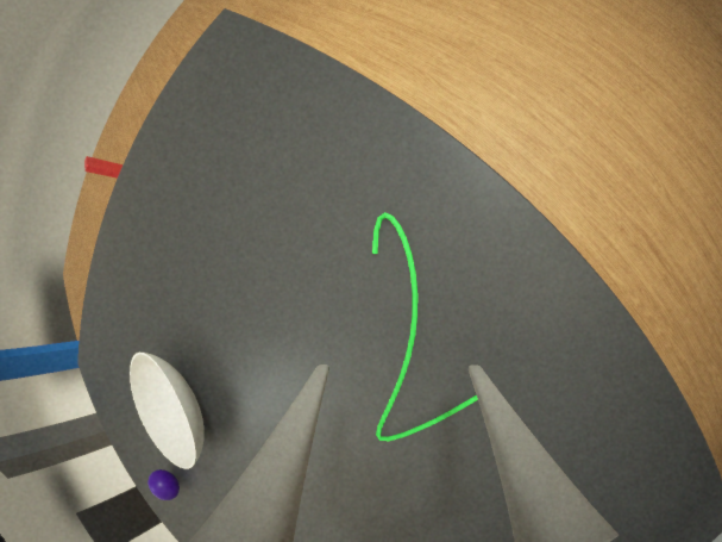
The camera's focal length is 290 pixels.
Input: Which way should the end effector shift to line up with the bowl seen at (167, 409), left or right?
Output: Left.
Input: Does the ray from the fingers go within 30 mm of pixel (321, 317)? Write 1 for yes and 0 for no.
Output: 0
Input: Which direction along each gripper axis, and how far, to get the fingertips on pixel (237, 406) (mm)?
Output: 186 mm left, 155 mm down, 87 mm forward.
Input: In 3D, how far are the fingertips from pixel (597, 325) (mm)?
Output: 163 mm.
Input: To have my jaws aim straight at the bowl, which way in my camera view: up or down?
Output: Down.
Input: How far ahead, along the approach direction, is the bowl from the gripper fingers (mm)?
Output: 105 mm.
